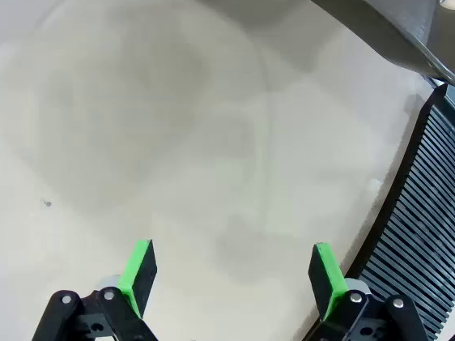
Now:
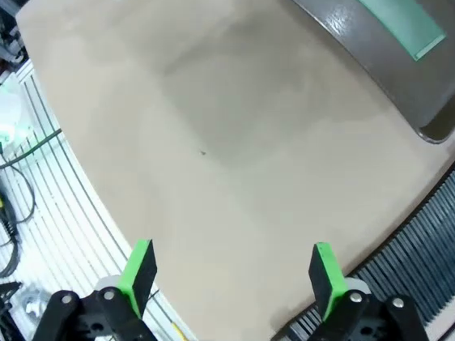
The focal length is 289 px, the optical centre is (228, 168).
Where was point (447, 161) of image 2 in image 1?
[408, 124]
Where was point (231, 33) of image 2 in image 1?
[67, 14]
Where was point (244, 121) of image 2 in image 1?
[95, 135]
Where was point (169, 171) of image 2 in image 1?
[11, 238]
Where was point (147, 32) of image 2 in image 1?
out of view
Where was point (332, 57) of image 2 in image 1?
[215, 12]
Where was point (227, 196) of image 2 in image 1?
[97, 260]
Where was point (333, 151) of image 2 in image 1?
[245, 150]
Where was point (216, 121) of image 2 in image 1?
[55, 147]
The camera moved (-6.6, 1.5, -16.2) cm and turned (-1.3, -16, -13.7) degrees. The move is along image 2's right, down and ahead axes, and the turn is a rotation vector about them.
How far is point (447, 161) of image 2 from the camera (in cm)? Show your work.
Same point in image 1: (408, 124)
Lens distortion: too large to triangulate
Depth by eye ≈ 39.8 cm
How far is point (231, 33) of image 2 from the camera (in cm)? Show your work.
Same point in image 1: (67, 14)
Lens distortion: too large to triangulate
Depth by eye ≈ 45.7 cm
